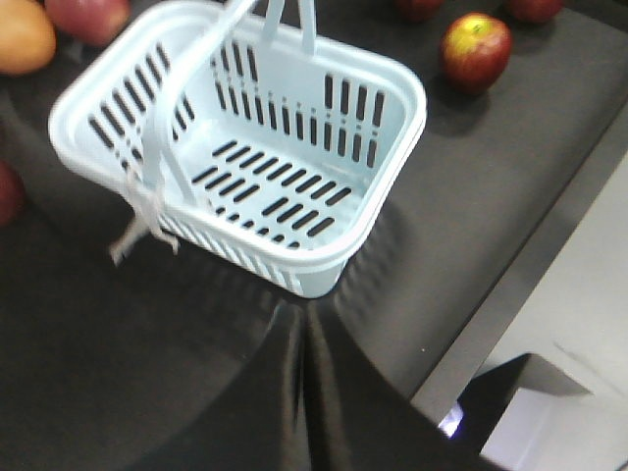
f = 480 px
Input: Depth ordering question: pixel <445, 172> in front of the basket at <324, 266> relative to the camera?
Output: No
